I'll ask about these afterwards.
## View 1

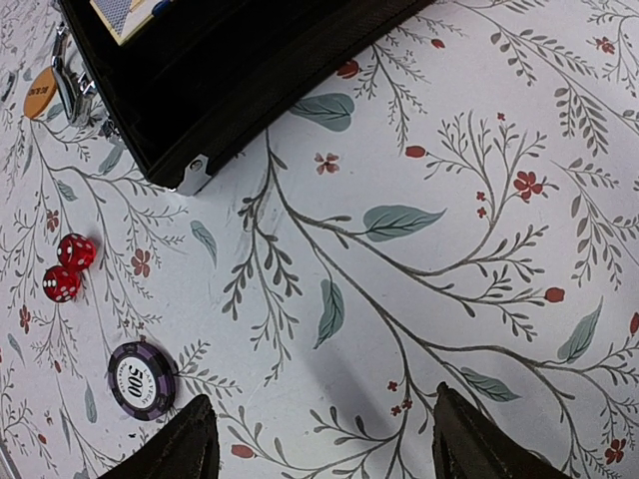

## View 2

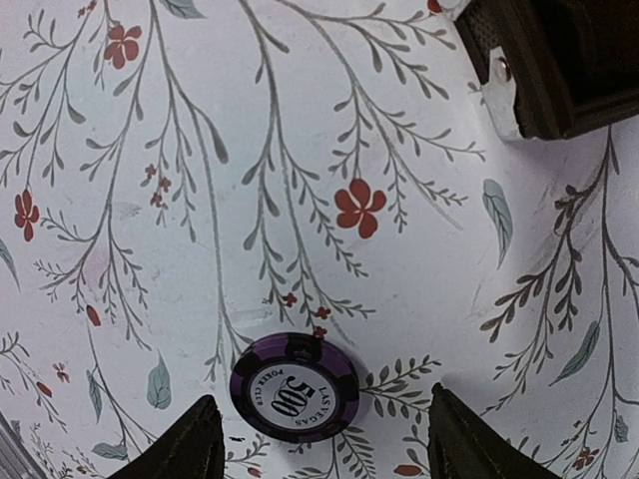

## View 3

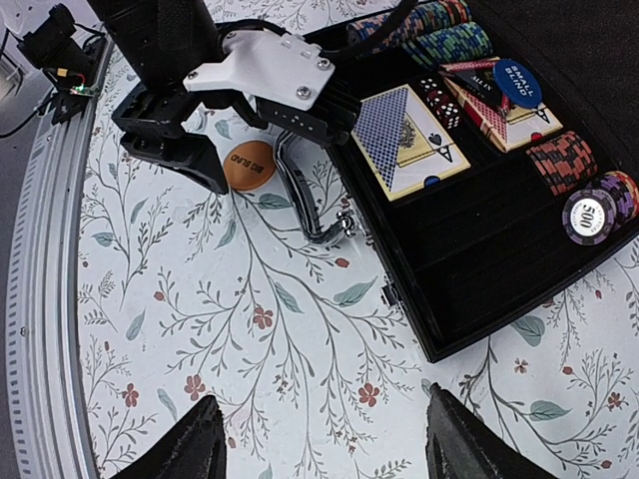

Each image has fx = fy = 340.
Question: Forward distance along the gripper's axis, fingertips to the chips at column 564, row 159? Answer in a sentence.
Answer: The forward offset of the chips at column 564, row 159 from the gripper's fingertips along the approach axis is 130 millimeters.

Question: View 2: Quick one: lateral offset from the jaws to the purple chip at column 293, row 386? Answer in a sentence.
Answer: The TCP must translate sideways to align with the purple chip at column 293, row 386, by 10 millimeters to the left.

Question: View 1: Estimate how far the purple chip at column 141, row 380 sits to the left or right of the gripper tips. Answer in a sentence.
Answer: The horizontal offset in the image from the tool tip to the purple chip at column 141, row 380 is 86 millimeters to the left.

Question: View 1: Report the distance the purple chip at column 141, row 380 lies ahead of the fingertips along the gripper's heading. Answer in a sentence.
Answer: Projected onto the approach axis, the distance from the fingertips to the purple chip at column 141, row 380 comes to 34 millimeters.

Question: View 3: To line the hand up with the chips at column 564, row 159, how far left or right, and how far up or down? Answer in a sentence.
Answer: For a straight-on approach to the chips at column 564, row 159, shift the end effector 166 millimeters to the right and 55 millimeters up.

